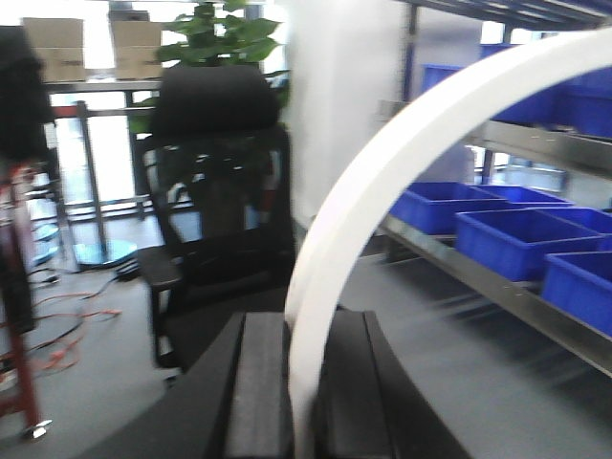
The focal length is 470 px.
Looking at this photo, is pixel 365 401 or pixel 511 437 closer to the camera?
pixel 365 401

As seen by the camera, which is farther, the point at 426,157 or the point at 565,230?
the point at 565,230

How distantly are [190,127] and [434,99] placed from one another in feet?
4.668

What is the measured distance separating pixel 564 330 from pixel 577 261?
0.258 meters

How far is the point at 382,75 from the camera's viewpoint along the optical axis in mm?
2351

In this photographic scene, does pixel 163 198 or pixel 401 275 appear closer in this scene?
pixel 163 198

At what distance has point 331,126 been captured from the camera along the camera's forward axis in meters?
2.343

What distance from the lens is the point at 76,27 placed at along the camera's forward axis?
93.02 inches

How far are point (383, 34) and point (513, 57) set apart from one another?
7.828 ft

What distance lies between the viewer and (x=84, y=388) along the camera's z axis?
5.522 ft

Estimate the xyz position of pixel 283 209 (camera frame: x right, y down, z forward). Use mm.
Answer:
(-44, 2, 1616)

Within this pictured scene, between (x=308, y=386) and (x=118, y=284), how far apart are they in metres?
2.487

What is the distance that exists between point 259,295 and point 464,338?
965 mm

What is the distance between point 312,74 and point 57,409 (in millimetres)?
1844

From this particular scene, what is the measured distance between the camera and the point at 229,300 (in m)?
1.513

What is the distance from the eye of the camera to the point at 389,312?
2.170 meters

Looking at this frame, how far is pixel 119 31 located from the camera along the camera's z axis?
2.464 metres

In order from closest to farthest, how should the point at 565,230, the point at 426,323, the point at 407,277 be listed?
the point at 565,230
the point at 426,323
the point at 407,277

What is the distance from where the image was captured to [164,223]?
4.809ft

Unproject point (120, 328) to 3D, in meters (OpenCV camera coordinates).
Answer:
(-0.745, 0.506, 2.022)

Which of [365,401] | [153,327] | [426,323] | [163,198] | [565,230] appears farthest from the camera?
[426,323]

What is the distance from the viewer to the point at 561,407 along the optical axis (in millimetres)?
1615

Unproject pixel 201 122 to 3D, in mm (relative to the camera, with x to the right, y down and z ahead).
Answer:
(-292, -266, 1453)
